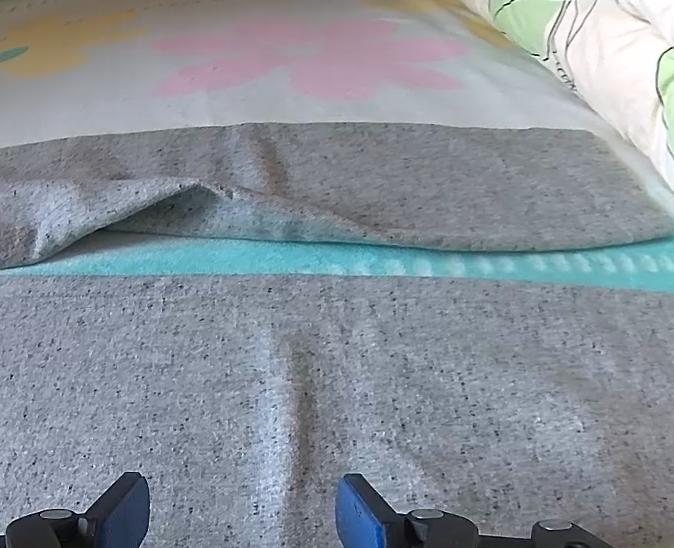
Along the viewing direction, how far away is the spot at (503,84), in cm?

Estimated at 44.8 cm.

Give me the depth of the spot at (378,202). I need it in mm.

312 mm or so.

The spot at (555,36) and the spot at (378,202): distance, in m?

My estimate is 0.245 m.

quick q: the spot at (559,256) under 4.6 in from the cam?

No

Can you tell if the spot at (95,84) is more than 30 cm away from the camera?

Yes

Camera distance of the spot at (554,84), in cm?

Its depth is about 46.0 cm.

